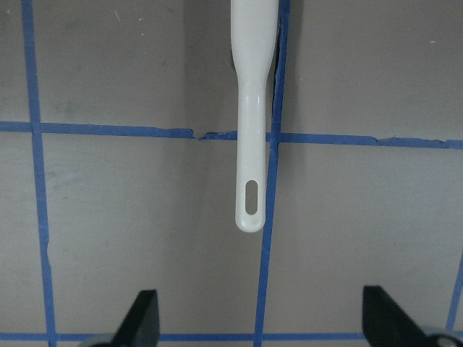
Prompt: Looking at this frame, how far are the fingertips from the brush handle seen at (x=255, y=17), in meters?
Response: Roughly 0.213 m.

